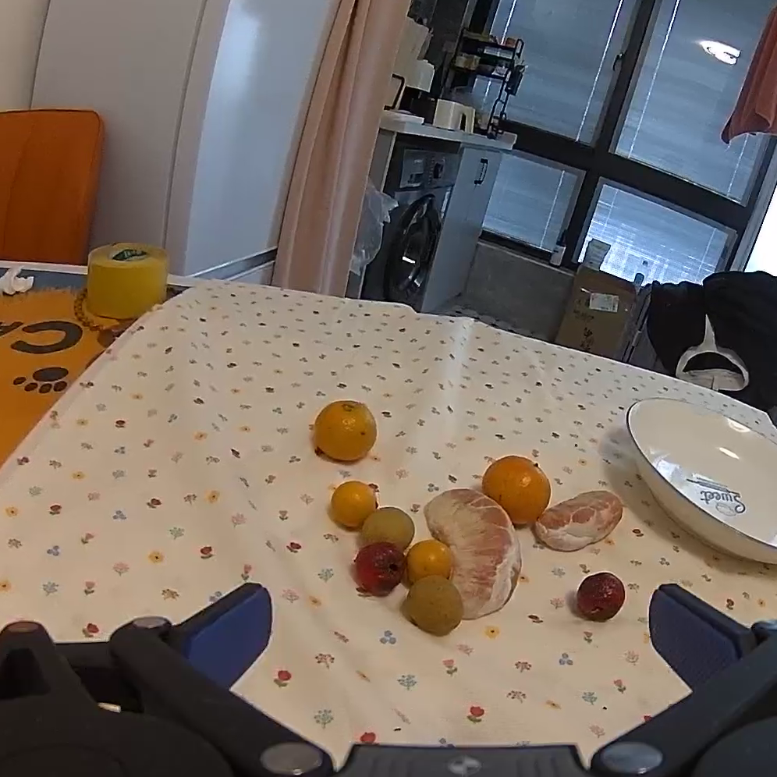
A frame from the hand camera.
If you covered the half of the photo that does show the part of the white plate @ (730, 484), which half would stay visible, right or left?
Left
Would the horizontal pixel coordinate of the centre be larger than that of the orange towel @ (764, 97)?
No
